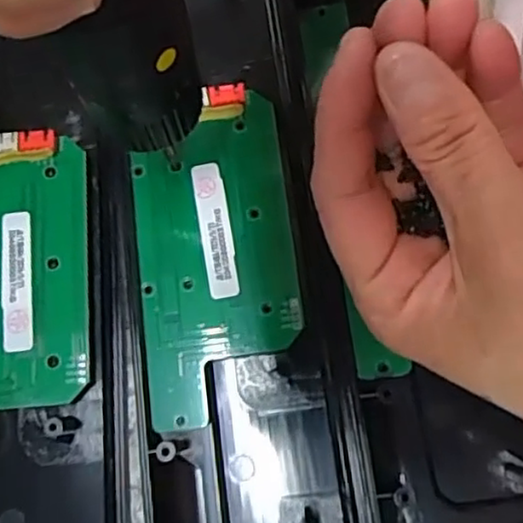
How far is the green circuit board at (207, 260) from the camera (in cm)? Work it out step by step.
Opposite edges: (241, 85), (162, 435)
True size: about 12.7 cm
Apparent size = sqrt((241 - 162)^2 + (435 - 85)^2) = 359 px
Focal length: about 680 px
Depth = focal length * true size / apparent size = 680 * 12.7 / 359 = 24.1 cm
